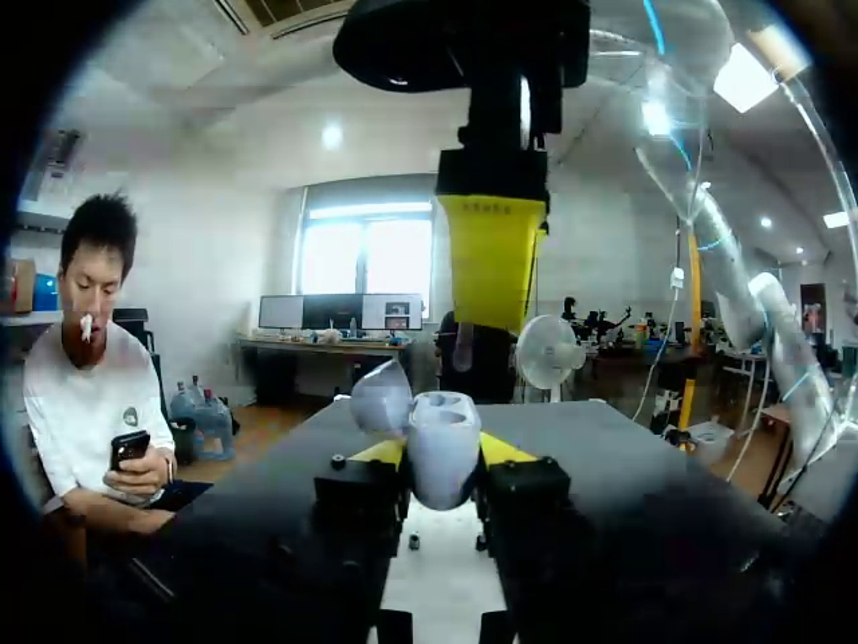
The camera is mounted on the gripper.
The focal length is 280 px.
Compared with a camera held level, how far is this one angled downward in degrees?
1°.

